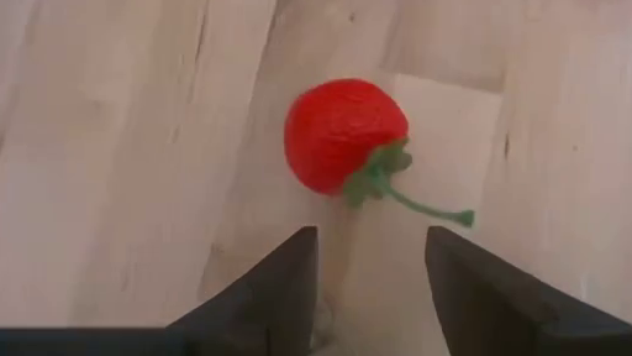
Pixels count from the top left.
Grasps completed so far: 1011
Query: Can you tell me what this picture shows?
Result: A red, fruit-like object with a green stem lies on a pale wooden surface in front of a dark gripper.
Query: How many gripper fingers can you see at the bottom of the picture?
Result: There are two gripper fingers in view.
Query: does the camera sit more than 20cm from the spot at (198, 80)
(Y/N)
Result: N
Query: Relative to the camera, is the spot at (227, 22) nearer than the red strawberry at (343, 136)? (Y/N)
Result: N
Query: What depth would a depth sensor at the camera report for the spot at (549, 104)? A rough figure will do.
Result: about 14cm
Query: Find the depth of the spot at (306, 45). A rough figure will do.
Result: about 15cm
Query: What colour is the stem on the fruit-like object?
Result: Green.
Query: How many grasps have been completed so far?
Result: 1011 grasps.
